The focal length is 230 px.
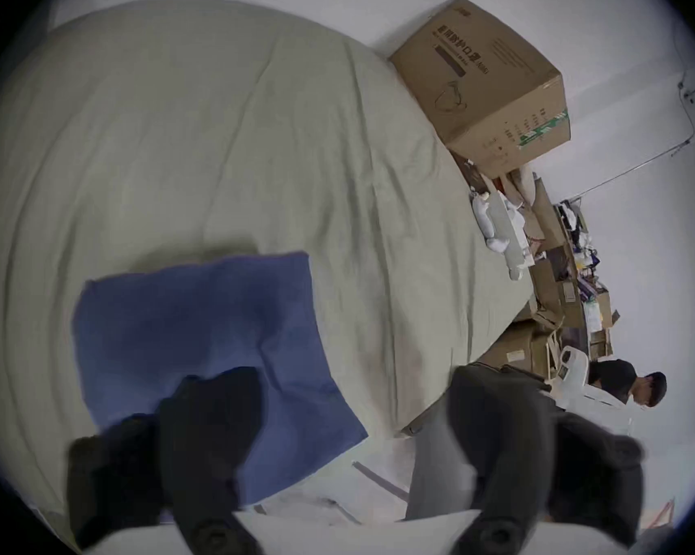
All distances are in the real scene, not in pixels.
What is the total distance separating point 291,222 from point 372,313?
0.465 feet

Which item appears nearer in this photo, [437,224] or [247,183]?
[247,183]

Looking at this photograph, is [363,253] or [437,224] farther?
[437,224]

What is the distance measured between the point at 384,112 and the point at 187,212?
1.646 feet

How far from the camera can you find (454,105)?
58.6cm

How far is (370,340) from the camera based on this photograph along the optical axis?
0.865 feet

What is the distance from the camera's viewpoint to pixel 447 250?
0.42 metres

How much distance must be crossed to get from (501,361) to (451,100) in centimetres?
127.5

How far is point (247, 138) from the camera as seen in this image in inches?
9.31

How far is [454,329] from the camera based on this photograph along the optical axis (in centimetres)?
36.9

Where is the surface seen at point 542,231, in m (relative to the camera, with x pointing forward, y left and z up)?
(1.204, -1.353, 0.309)

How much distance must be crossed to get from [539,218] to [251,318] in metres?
1.79

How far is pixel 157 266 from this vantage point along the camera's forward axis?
15.8cm

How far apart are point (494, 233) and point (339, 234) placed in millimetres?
561

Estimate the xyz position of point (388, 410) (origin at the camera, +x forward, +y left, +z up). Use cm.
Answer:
(25.0, -4.9, -16.3)

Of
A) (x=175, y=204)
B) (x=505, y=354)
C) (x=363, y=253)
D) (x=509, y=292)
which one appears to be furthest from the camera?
(x=505, y=354)

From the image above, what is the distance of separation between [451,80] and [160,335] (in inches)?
39.21

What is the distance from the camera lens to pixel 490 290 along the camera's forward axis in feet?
1.66

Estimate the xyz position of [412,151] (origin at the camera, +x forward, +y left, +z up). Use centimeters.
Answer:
(47.0, -15.0, 29.2)

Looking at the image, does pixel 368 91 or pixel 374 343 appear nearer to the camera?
pixel 374 343

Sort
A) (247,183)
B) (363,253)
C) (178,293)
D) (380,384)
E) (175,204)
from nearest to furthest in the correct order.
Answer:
(178,293), (175,204), (247,183), (380,384), (363,253)

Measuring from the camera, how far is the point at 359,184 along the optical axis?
325 mm

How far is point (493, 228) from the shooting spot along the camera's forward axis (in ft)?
1.94
